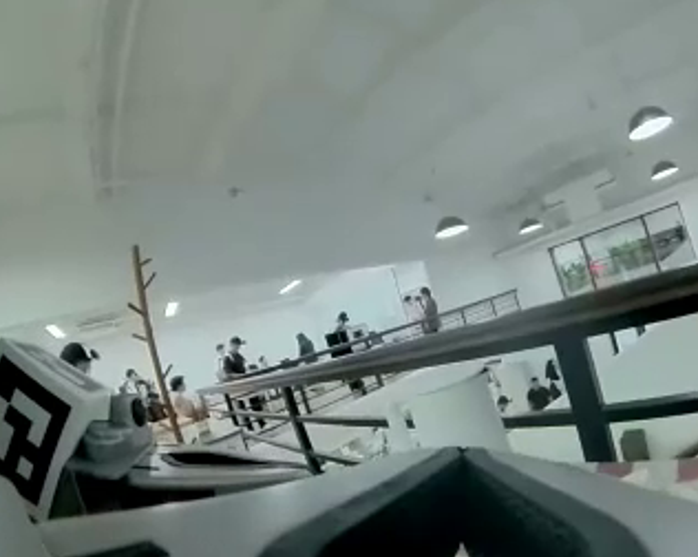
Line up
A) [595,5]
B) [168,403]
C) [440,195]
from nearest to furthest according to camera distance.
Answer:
1. [168,403]
2. [595,5]
3. [440,195]

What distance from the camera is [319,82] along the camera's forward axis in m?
3.24

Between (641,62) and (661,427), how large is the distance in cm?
390.9

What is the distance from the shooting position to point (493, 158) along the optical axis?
457.7 centimetres

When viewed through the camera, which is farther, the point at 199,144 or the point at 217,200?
the point at 217,200

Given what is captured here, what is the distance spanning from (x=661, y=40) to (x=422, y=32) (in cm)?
261.9

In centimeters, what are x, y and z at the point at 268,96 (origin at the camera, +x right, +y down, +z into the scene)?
(-89.4, -181.2, 330.7)

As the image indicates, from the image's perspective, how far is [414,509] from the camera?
0.242 ft

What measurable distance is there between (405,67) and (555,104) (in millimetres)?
2027

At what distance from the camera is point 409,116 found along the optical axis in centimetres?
381.9

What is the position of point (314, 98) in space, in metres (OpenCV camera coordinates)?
(-0.442, -1.880, 3.436)

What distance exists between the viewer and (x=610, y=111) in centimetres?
328.5

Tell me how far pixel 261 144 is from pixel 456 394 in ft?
13.46

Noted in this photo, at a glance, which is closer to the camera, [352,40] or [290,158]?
[352,40]

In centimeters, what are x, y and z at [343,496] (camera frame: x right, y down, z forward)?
(-0.4, 5.0, 7.1)

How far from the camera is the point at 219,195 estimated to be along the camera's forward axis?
430.9cm

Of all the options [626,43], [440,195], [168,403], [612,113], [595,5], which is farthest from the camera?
[440,195]

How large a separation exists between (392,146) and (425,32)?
1750 millimetres

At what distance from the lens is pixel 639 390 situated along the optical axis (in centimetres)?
145.3

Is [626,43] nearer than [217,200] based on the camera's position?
Yes

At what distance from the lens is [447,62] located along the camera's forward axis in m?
3.04

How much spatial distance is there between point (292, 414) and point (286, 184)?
3.63 meters

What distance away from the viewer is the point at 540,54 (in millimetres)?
2734
